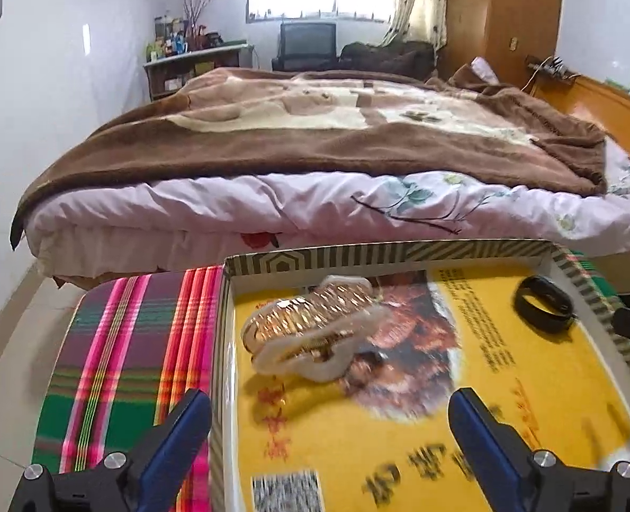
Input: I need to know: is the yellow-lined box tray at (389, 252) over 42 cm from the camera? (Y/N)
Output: N
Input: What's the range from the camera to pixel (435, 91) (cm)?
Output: about 148.3 cm
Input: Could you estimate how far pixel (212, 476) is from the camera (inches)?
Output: about 4.8 in
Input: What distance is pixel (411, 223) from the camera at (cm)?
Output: about 52.0 cm
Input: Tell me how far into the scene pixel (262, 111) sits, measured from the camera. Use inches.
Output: about 32.2 in
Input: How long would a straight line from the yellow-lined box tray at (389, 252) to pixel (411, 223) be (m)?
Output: about 0.275 m
